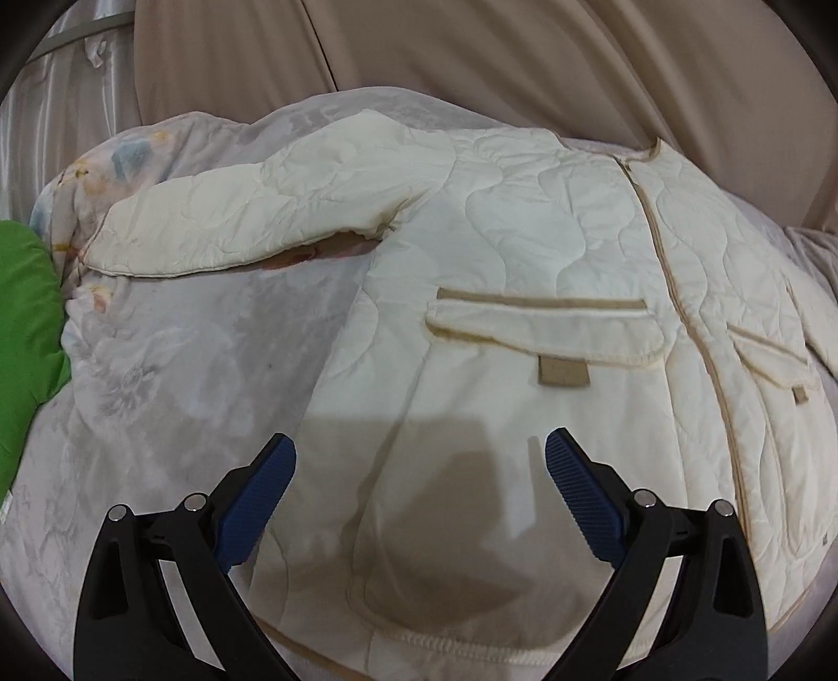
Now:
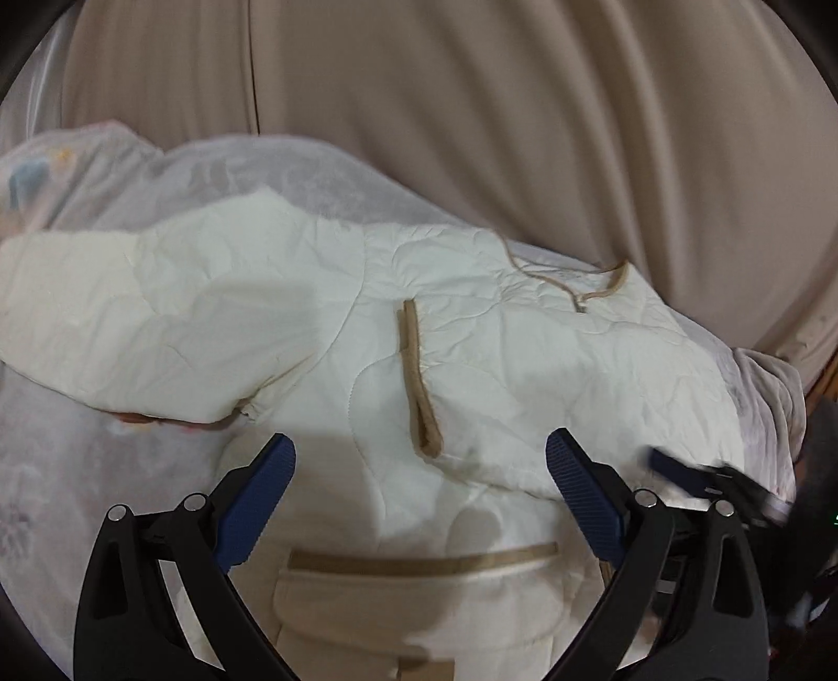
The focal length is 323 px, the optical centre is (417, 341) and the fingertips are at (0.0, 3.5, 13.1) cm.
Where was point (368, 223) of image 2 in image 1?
[447, 129]
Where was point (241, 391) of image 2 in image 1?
[386, 208]
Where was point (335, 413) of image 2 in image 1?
[457, 215]
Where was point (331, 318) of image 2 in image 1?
[440, 171]
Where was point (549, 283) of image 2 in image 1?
[596, 154]
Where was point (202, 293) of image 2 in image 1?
[338, 172]
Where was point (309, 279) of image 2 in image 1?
[418, 153]
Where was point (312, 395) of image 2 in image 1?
[438, 207]
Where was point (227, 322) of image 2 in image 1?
[365, 178]
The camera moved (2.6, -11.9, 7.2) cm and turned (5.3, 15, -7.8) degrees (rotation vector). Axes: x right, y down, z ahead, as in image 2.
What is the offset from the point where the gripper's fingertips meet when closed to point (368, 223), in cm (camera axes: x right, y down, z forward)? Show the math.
Same point in image 1: (447, 129)
Lens distortion: too large to triangulate
Depth by eye ≈ 32.3 cm
Right of the camera ≈ -5.2 cm
Down from the camera ≈ -12.4 cm
From the fingertips = (right, down, depth) - fingertips = (-5.2, -12.4, 32.3) - (0.0, 3.5, 13.1) = (-5.2, -15.9, 19.2) cm
Between the fingers? no
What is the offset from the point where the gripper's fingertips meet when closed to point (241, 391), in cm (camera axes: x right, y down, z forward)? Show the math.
Same point in image 1: (386, 208)
Lens distortion: too large to triangulate
Depth by eye ≈ 16.5 cm
Right of the camera ≈ -10.2 cm
Down from the camera ≈ 2.9 cm
From the fingertips = (right, down, depth) - fingertips = (-10.2, 2.9, 16.5) - (0.0, 3.5, 13.1) = (-10.2, -0.6, 3.4) cm
Between the fingers? no
